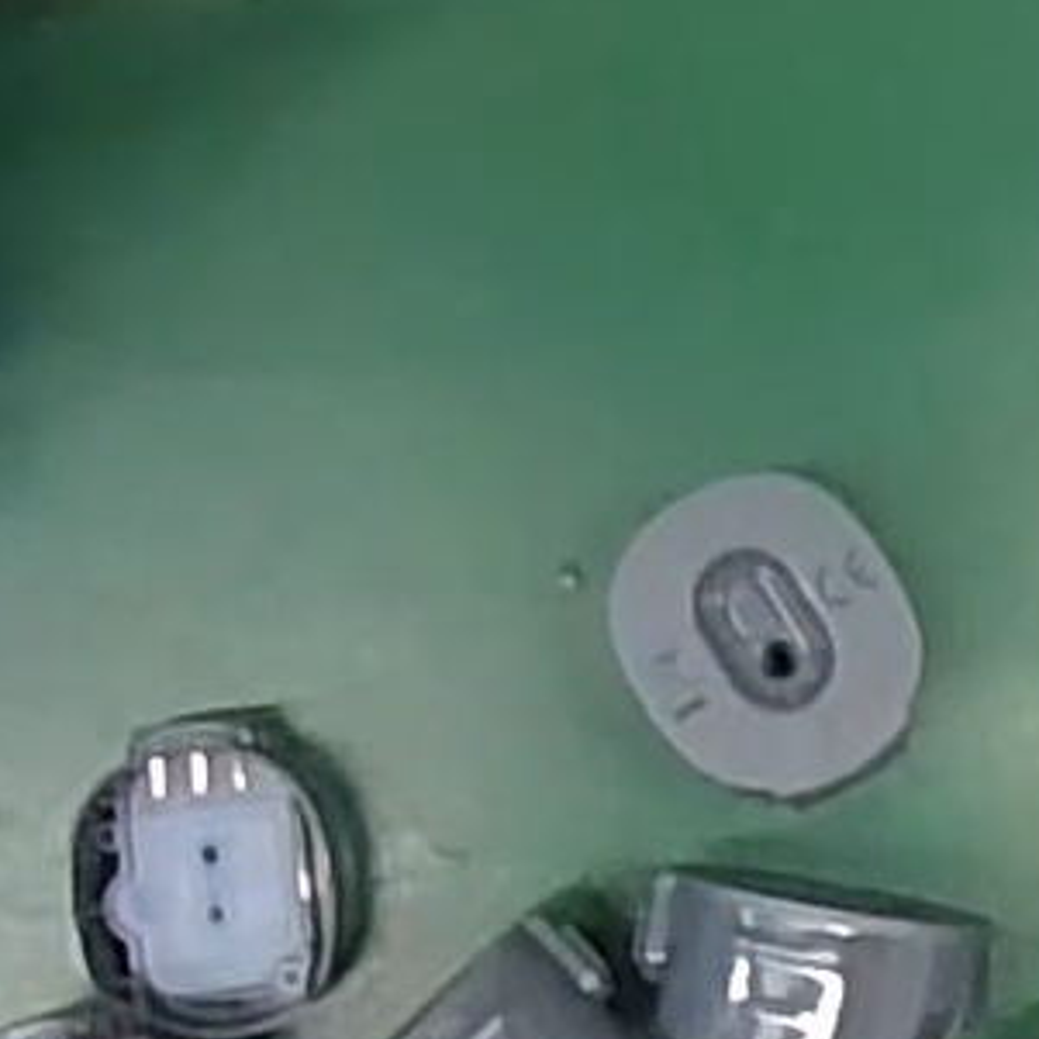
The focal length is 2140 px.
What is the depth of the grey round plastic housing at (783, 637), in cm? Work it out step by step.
Opposite edges: (772, 471), (774, 800)
Real size ~ 3.0 cm
Apparent size = sqrt((774 - 772)**2 + (800 - 471)**2) = 329 px
Distance from the camera = focal length * real size / apparent size = 2140 * 3.0 / 329 = 19.5 cm
